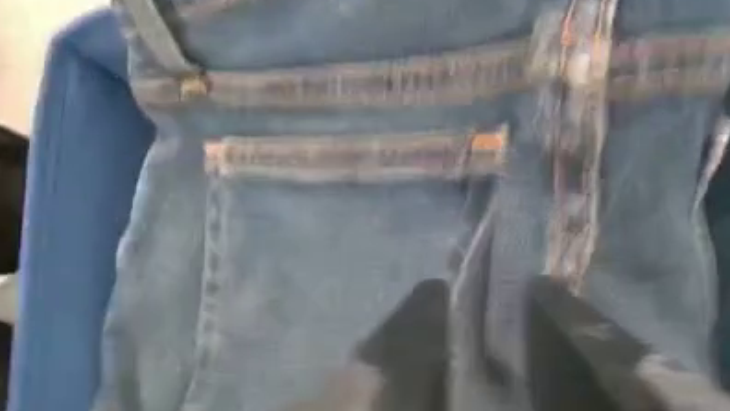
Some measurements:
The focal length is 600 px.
Prompt: Is it more than 1.7 in from the camera to point (548, 340)?
Response: Yes

Prompt: Report the point-to-point distance between point (74, 179) and point (83, 122). Report lengths in inches. Reply in plain English.
Response: Around 1.0 in.

Prompt: Range to point (105, 52) (inches)? Reply in plain English.
Response: About 11.0 in from the camera.

Prompt: Are the camera and point (111, 181) separated by more than 20 in?
Response: No

